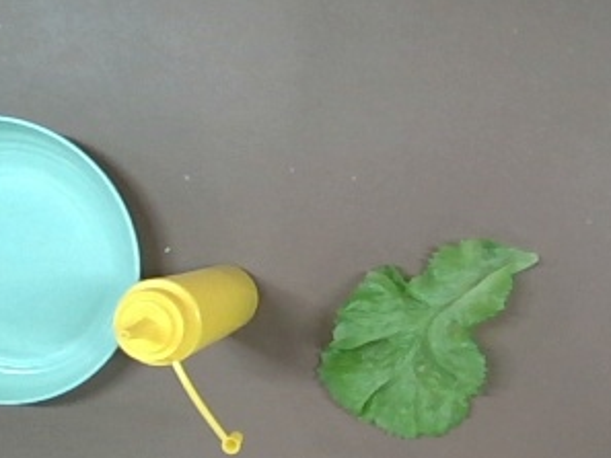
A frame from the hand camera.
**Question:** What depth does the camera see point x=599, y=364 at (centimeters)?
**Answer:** around 53.4 centimeters

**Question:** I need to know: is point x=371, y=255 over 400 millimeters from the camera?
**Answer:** yep

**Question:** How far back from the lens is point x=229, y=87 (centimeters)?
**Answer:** around 57.4 centimeters

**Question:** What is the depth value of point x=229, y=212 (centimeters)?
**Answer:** around 57.8 centimeters

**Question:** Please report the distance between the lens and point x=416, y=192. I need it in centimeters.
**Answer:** around 55.3 centimeters

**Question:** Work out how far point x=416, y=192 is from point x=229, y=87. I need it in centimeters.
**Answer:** around 14.7 centimeters

